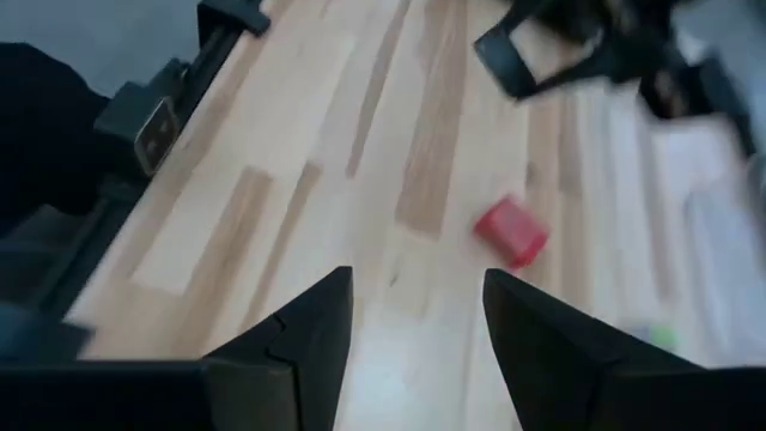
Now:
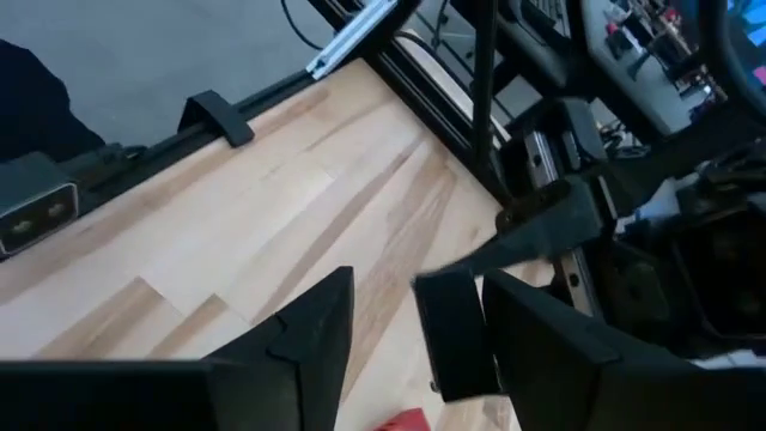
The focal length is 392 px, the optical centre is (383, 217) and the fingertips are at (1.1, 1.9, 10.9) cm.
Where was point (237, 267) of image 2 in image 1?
[315, 135]
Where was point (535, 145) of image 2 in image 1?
out of view
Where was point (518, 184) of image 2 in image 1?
out of view
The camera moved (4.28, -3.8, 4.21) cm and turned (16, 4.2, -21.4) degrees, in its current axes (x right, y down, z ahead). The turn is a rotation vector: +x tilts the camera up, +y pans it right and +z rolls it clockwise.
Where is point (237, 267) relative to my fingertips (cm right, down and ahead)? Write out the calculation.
Match in image 1: (315, 135)
Lens distortion: small
Corrected for the turn = (315, 135) rotated by (-16, -4.2, 21.4) degrees = (302, 219)
Disparity in x = 302 - 237 = 65 px
Pixels from centre = 302 - 383 = -81 px
Depth = (focal length * move right - pixels from centre * move ahead) / disparity = (392 * 4.28 - (-81) * 4.21) / 65 = (1677.76 - (-341.01)) / 65 = 2018.77 / 65 = 31.1 cm
Right of the camera = (x - centre x) * depth / focal length = (237 - 383) * 31.1 / 392 = -11.6 cm
Down from the camera = (y - centre y) * depth / focal length = (267 - 217) * 31.1 / 392 = 4.0 cm
Offset = (right, down, depth) - fingertips = (-11.6, 4.0, 31.1) - (1.1, 1.9, 10.9) = (-12.7, 2.1, 20.2) cm
If I closed now, would that point be between the fingertips? no
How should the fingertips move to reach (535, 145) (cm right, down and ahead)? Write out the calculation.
Match in image 1: out of view, so can't triangulate
Estimated depth ≈ 19.4 cm
Right of the camera = (x - centre x) * depth / focal length = (535 - 383) * 19.4 / 392 = 7.5 cm
Down from the camera = (y - centre y) * depth / focal length = (145 - 217) * 19.4 / 392 = -3.6 cm
Offset = (right, down, depth) - fingertips = (7.5, -3.6, 19.4) - (1.1, 1.9, 10.9) = (6.4, -5.5, 8.5) cm
If I closed now, would that point be between the fingertips? no
